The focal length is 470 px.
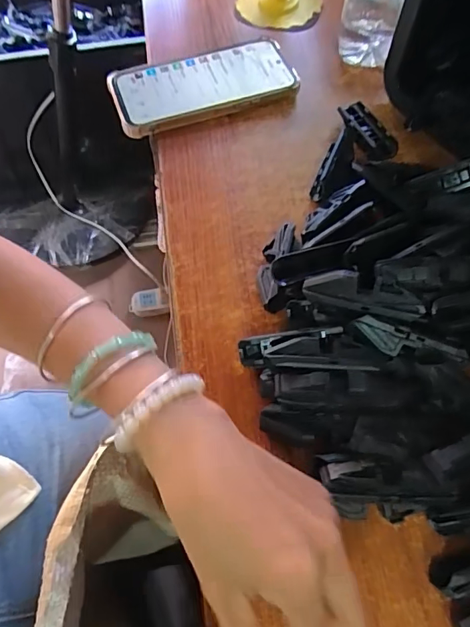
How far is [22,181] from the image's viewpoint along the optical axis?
1.073m

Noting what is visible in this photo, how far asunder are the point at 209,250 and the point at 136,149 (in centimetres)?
78.0

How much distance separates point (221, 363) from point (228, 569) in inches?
5.79

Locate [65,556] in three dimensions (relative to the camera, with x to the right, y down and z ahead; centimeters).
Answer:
(-12.2, 17.5, 32.5)

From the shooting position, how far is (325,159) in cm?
41.2

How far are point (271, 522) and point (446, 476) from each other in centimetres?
11.4

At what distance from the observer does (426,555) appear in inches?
10.65

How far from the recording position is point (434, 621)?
254 millimetres

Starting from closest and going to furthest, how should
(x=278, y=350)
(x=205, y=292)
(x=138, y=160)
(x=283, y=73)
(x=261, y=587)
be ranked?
1. (x=261, y=587)
2. (x=278, y=350)
3. (x=205, y=292)
4. (x=283, y=73)
5. (x=138, y=160)

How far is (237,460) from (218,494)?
0.020 metres

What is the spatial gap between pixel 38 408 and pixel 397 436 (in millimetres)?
337

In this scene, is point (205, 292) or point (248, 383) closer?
point (248, 383)

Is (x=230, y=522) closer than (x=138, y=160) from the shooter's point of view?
Yes

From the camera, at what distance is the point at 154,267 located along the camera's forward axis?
3.537 ft

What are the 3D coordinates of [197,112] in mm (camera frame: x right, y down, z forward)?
(-34, -180, 430)

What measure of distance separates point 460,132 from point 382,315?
202 millimetres

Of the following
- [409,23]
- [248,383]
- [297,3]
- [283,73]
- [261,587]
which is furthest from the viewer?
[297,3]

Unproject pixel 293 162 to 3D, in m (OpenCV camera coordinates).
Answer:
(0.050, -0.129, 0.415)

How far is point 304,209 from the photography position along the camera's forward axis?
39.3 centimetres

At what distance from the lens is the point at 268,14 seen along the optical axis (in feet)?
1.706

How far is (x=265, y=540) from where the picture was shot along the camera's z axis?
19.2 cm

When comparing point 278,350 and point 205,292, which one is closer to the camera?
point 278,350

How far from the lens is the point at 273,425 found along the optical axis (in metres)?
0.288
